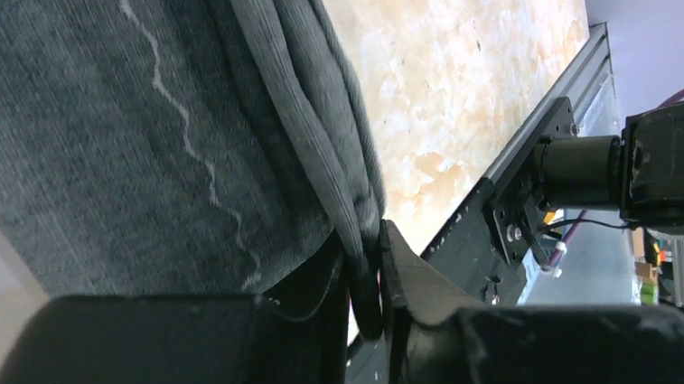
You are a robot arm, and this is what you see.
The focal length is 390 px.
(1) How far ahead along the tool axis is the cloth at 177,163 from the TCP, in centimetres?
Solution: 0.8 cm from the fingertips.
(2) Q: lateral offset of the cloth from the end effector's fingertips. I need it in centimetres.
Solution: Approximately 6.4 cm left.
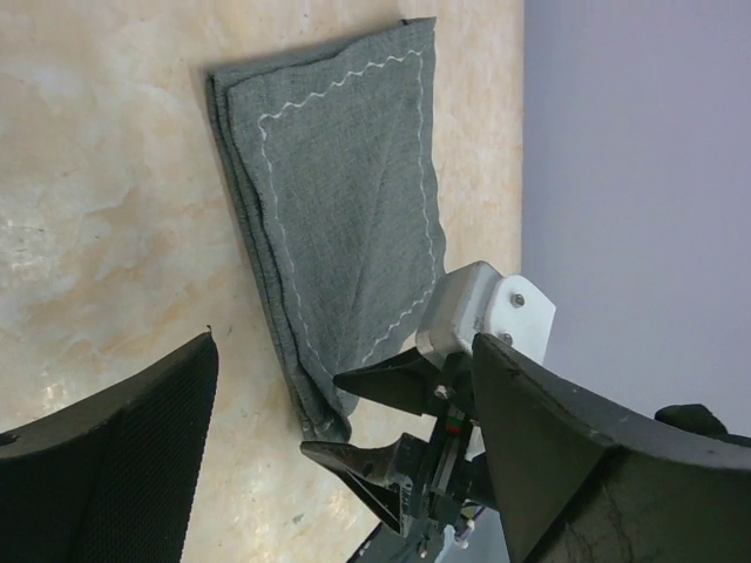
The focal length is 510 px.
(3) How far ahead along the tool axis is the cloth at 320,112 from the TCP, in centimetres?
Solution: 21.0 cm from the fingertips.
(4) Q: lateral offset of the cloth at 320,112 from the end effector's fingertips. I need it in centimetres.
Solution: Approximately 1.6 cm left.
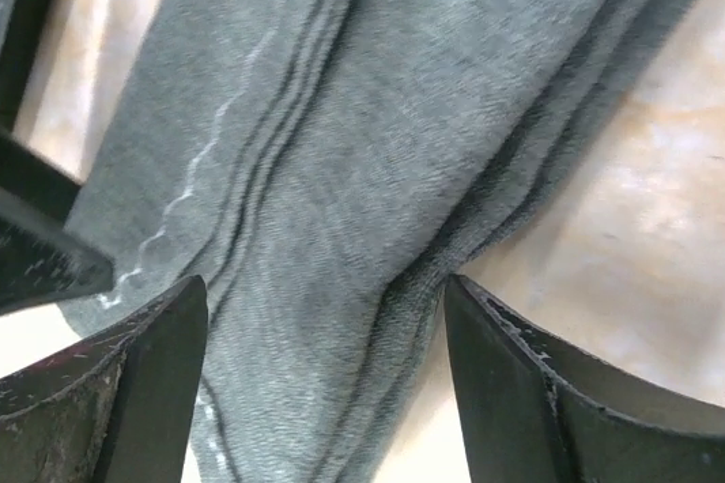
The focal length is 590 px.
(5) How far ahead along the tool axis is the cloth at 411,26 from the TCP, in centimetres?
Solution: 6.6 cm from the fingertips.
(6) Q: lateral offset of the cloth from the end effector's fingertips. I need it in centimetres.
Solution: Approximately 2.4 cm right.
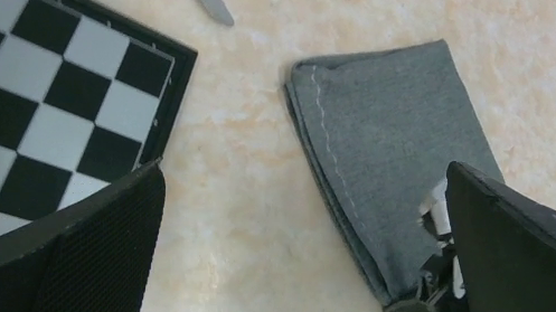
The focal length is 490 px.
(7) How far ahead along the tool axis is the cloth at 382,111 from the TCP, in centimetres?
Solution: 24.7 cm from the fingertips.
(8) Q: lateral offset of the cloth from the end effector's fingertips. I need it in centimetres.
Solution: Approximately 8.0 cm right.
